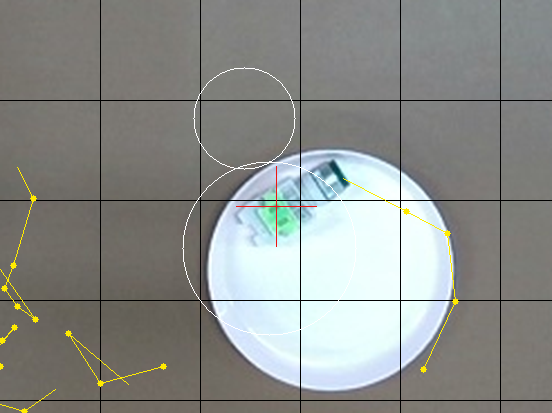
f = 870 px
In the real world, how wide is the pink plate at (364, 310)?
I'd estimate 0.186 m.
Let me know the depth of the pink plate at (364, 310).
The pink plate at (364, 310) sits about 0.666 m away.
